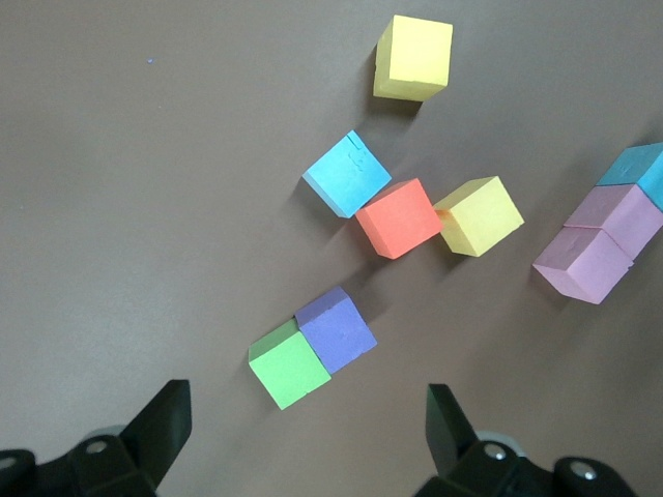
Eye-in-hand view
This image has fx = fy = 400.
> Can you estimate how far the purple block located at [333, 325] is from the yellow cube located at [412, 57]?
I'd say 0.271 m.
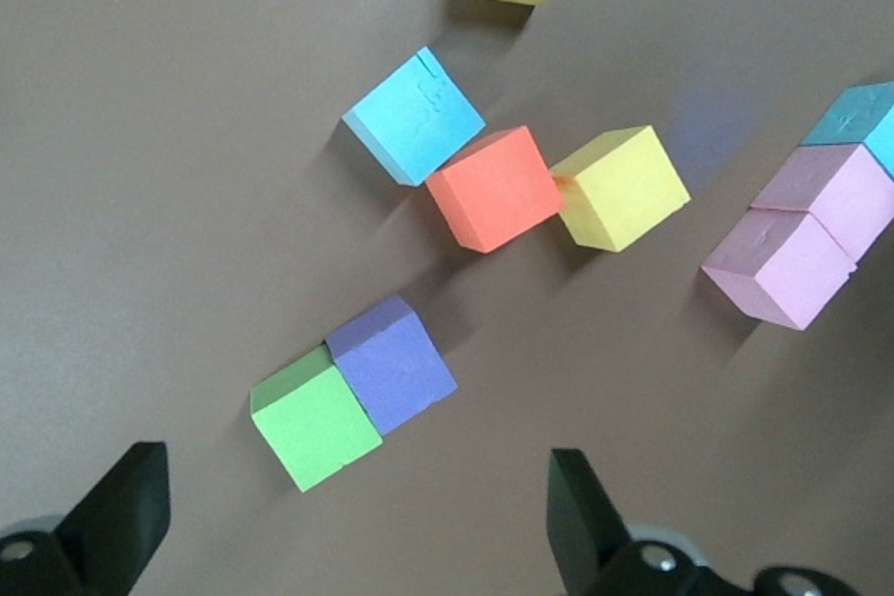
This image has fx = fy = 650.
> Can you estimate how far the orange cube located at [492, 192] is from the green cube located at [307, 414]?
I'd say 0.179 m.
